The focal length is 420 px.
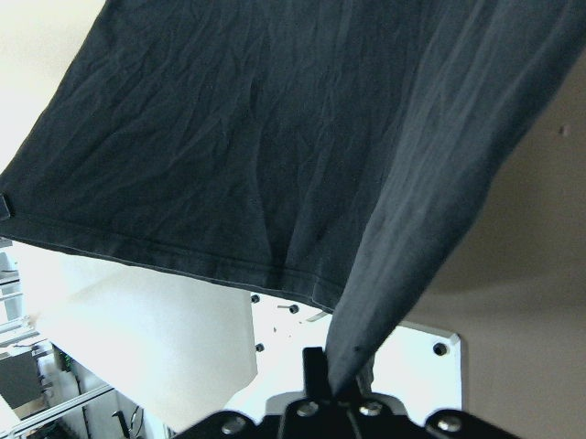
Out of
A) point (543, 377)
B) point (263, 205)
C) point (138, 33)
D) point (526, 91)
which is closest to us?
point (543, 377)

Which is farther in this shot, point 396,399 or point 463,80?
point 463,80

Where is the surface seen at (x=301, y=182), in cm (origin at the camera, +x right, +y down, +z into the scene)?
(0.7, -3.1, 36.7)

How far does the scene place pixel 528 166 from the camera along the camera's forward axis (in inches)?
9.43

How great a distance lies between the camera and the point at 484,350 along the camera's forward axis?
27.2 cm

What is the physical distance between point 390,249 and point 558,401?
133 millimetres

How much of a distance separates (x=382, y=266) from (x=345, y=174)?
112 millimetres

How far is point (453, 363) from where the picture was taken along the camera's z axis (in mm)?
281

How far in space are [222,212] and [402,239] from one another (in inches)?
7.53

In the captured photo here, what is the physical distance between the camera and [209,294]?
421 mm

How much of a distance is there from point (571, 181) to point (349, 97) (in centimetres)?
17.0

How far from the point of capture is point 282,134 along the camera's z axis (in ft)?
1.25

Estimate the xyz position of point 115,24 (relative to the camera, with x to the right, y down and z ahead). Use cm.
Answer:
(-20.6, -22.4, 48.9)

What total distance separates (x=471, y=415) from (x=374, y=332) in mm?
81

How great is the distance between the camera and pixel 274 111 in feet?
1.26

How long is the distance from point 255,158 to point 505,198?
21.7 centimetres

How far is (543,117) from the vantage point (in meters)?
0.23

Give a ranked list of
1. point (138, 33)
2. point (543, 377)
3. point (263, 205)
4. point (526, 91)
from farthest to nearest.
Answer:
point (138, 33) > point (263, 205) > point (526, 91) > point (543, 377)

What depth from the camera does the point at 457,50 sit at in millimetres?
295

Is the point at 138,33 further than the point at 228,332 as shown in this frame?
Yes

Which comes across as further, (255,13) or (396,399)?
(255,13)

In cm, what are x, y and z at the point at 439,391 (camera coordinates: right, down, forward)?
(9.9, 11.9, 28.9)

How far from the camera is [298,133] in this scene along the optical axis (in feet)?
1.22
